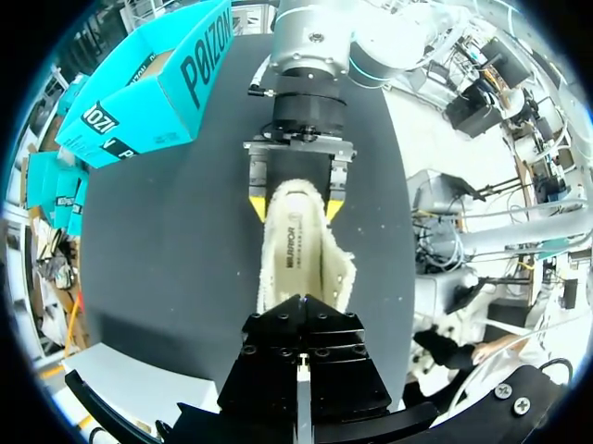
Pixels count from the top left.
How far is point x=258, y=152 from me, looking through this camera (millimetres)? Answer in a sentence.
I'd say 217 millimeters.
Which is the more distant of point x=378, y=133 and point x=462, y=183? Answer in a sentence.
I think point x=462, y=183.
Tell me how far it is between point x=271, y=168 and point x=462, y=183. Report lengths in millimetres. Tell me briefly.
Around 980 millimeters, point to point.
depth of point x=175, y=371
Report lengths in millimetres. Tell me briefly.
Somewhere near 209 millimeters.
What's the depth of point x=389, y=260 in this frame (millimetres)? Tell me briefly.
292 millimeters from the camera.
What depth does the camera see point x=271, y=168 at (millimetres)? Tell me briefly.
Estimated at 282 millimeters.
